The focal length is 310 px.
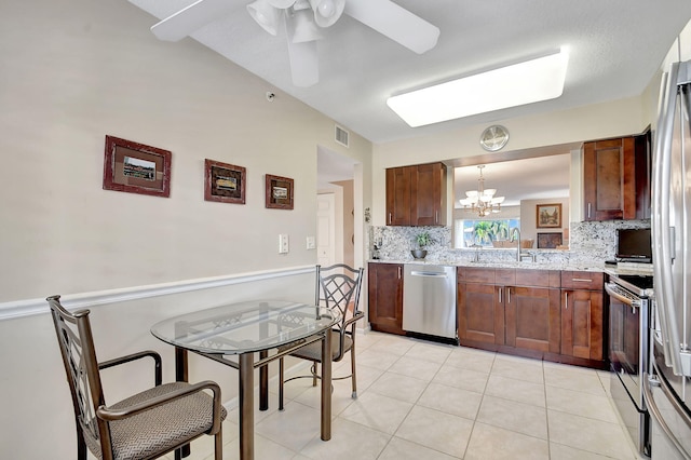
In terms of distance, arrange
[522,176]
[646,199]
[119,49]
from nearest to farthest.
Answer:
[119,49], [646,199], [522,176]

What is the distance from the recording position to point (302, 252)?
287cm

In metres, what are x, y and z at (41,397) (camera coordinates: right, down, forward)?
(-1.33, 0.73, 1.34)

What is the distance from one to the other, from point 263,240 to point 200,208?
0.59 meters

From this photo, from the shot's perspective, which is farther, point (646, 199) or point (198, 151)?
point (646, 199)

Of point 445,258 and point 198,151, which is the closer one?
point 198,151

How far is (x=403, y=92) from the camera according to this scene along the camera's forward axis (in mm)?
2662

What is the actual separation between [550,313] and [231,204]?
9.81 ft

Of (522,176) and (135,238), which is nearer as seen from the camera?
(135,238)

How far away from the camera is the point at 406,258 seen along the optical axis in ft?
13.3

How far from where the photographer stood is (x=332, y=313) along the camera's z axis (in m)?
2.01

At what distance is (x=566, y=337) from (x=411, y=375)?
148 cm

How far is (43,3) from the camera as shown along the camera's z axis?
137 centimetres

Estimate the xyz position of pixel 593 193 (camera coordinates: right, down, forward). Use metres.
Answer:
(2.36, -0.34, 2.93)

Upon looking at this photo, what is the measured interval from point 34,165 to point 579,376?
12.8 ft

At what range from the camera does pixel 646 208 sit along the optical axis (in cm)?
270

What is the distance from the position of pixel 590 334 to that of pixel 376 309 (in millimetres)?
2109

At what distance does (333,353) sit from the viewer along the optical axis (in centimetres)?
210

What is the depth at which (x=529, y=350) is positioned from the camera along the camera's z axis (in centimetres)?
299

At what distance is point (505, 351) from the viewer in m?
3.12

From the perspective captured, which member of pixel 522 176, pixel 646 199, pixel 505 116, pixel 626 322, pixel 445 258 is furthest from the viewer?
pixel 522 176

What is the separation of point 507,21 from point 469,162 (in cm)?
208

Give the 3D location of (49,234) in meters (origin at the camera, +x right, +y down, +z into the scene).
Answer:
(-1.32, 0.02, 1.37)
